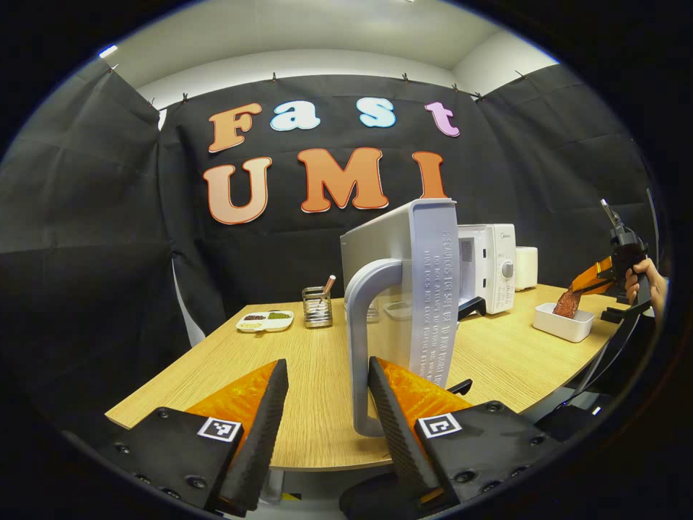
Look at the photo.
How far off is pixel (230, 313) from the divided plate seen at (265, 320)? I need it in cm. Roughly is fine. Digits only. 45
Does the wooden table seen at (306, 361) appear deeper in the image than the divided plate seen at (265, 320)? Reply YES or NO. NO.
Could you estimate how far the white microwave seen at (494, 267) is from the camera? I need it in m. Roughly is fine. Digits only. 0.46
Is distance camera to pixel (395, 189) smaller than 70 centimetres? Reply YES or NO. NO.
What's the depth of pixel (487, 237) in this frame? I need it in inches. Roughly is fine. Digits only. 18
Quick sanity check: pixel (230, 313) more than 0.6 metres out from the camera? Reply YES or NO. YES.
